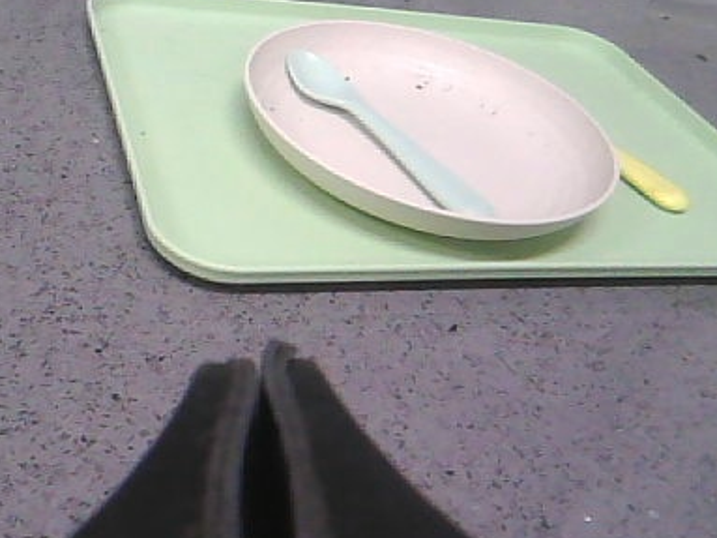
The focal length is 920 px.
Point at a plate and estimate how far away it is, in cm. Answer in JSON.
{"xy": [510, 132], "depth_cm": 52.4}
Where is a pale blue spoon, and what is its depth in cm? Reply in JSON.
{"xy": [311, 72], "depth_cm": 51.6}
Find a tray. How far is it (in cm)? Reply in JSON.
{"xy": [231, 216], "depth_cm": 41.2}
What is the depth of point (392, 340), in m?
0.37
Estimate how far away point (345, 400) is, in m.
0.34
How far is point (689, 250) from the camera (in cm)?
47.0
